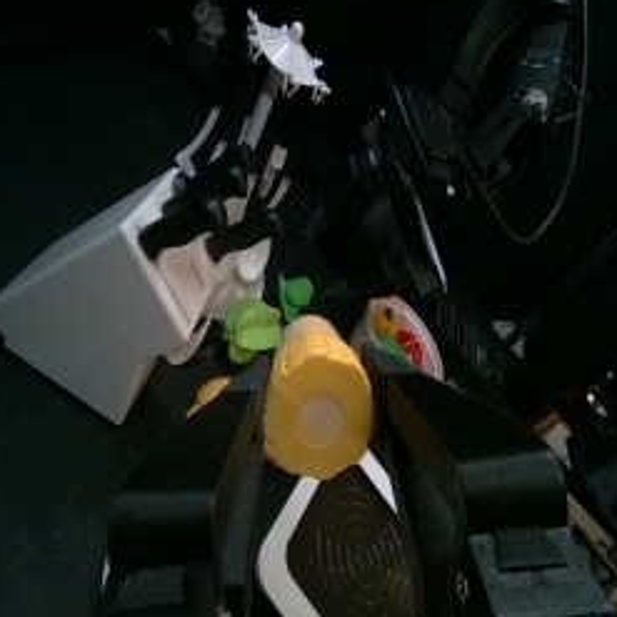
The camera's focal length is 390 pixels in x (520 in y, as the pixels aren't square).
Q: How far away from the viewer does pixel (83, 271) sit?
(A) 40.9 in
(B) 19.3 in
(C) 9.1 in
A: C
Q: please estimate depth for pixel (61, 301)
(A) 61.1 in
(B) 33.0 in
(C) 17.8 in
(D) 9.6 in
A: D
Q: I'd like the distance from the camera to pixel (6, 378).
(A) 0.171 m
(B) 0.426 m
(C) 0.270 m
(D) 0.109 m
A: C
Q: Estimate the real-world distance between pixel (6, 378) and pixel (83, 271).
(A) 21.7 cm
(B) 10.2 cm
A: B
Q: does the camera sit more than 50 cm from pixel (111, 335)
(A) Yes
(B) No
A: B
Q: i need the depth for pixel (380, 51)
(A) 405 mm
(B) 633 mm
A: B
